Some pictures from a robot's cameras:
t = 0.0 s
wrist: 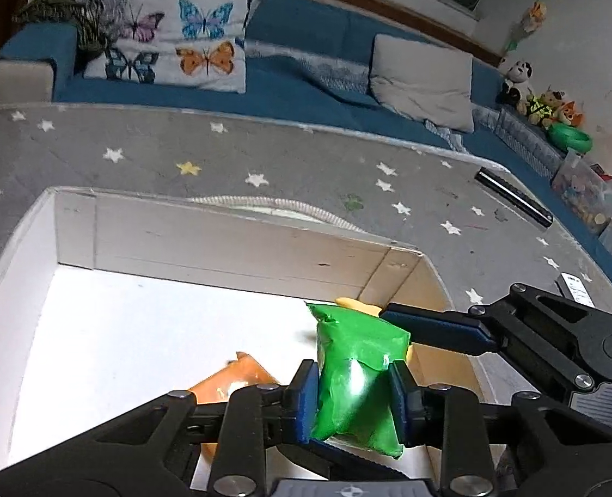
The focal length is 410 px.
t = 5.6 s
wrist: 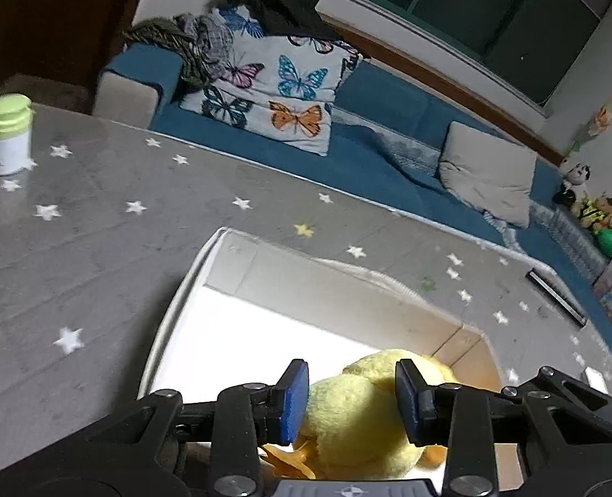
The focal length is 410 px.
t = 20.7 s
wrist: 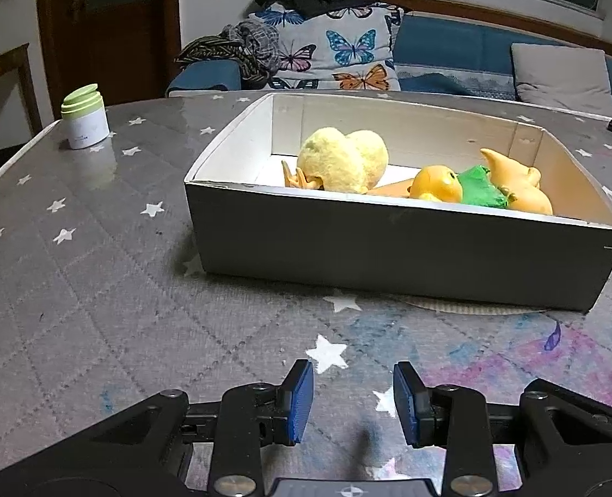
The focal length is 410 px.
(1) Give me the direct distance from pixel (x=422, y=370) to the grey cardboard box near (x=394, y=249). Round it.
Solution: 3 in
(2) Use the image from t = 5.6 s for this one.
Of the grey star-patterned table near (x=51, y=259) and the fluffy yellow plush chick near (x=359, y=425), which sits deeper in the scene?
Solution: The grey star-patterned table
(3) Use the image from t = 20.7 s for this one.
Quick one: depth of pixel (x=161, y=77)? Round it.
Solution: 81 in
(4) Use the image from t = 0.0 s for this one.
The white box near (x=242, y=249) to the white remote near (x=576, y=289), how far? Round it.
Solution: 18 in
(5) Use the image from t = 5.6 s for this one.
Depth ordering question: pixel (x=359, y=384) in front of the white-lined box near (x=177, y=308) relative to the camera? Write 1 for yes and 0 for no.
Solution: 1
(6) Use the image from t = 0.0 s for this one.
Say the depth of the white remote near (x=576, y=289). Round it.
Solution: 18 in
